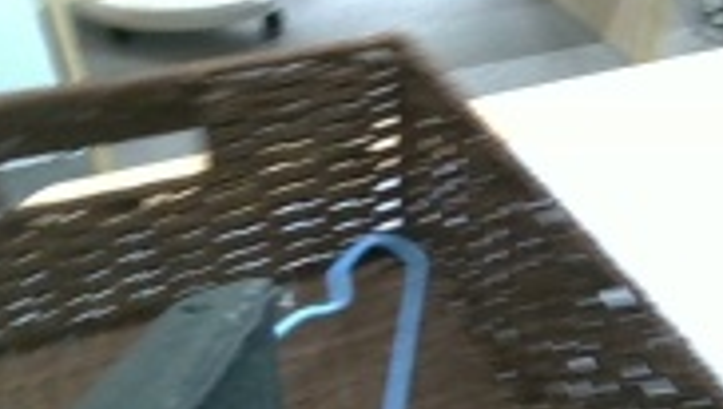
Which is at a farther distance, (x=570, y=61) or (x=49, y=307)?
(x=570, y=61)

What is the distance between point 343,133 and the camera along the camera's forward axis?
398 millimetres

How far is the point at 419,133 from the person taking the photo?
37.8cm

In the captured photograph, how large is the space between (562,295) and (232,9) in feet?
5.714

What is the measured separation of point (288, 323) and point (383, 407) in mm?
66

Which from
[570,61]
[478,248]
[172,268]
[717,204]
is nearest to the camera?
[478,248]

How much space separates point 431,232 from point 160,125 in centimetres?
12.5

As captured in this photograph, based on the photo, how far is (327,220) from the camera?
16.55 inches

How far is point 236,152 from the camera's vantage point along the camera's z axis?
384 millimetres

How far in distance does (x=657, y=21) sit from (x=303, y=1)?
83.6 centimetres

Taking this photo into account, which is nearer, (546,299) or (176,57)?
(546,299)

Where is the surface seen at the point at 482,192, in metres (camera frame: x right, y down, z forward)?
(0.046, -0.004, 0.327)

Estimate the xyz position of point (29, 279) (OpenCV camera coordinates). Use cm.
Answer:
(-13.8, 3.3, 38.2)

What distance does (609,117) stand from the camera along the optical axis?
0.592 metres

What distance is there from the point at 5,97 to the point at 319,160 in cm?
12.7

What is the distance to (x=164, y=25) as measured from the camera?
193.4 centimetres

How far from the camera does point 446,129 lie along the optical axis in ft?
1.137

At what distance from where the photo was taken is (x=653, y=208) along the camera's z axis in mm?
476

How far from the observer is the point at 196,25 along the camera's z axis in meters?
1.942

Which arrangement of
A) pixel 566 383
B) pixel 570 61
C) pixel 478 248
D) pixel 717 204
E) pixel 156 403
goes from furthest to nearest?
pixel 570 61, pixel 717 204, pixel 478 248, pixel 566 383, pixel 156 403

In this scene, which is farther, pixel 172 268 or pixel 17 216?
pixel 172 268

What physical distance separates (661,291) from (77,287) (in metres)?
0.276

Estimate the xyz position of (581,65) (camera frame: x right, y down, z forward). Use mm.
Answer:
(482, -302, 1868)
